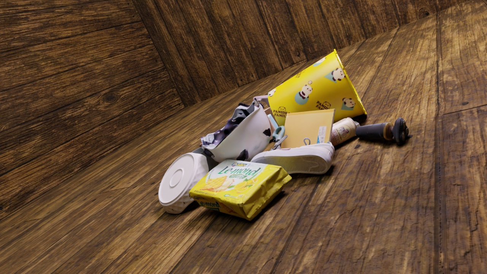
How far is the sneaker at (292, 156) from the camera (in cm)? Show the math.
Edge pixels: (251, 161), (334, 150)
Real size parallel to the image plane ≈ 22.0 cm
Apparent size = √((334 - 251)² + (161 - 150)²) = 84 px
Focal length ≈ 350 px
Depth = focal length · real size / apparent size = 350 · 22.0 / 84 = 91.7 cm
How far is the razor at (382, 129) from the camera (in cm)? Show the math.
Edge pixels: (356, 136), (406, 125)
Real size parallel to the image plane ≈ 13.0 cm
Apparent size = √((406 - 356)² + (136 - 125)²) = 51 px
Depth = focal length · real size / apparent size = 350 · 13.0 / 51 = 89.2 cm
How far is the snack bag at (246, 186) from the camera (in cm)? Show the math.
Edge pixels: (189, 194), (291, 177)
Real size parallel to the image plane ≈ 26.0 cm
Apparent size = √((291 - 189)² + (194 - 177)²) = 103 px
Depth = focal length · real size / apparent size = 350 · 26.0 / 103 = 88.3 cm
